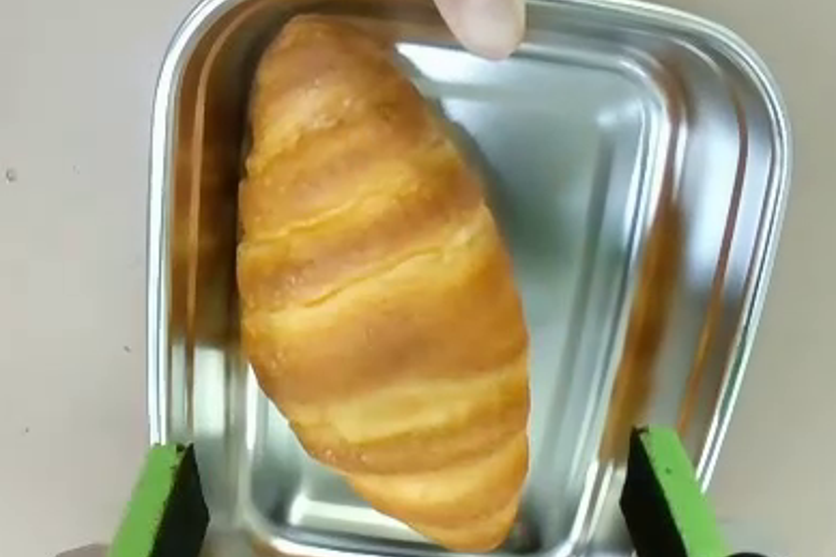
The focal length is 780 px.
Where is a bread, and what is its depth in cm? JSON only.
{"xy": [381, 302], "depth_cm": 16.4}
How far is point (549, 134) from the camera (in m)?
0.200
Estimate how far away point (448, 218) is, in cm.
16.7
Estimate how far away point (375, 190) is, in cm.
16.6
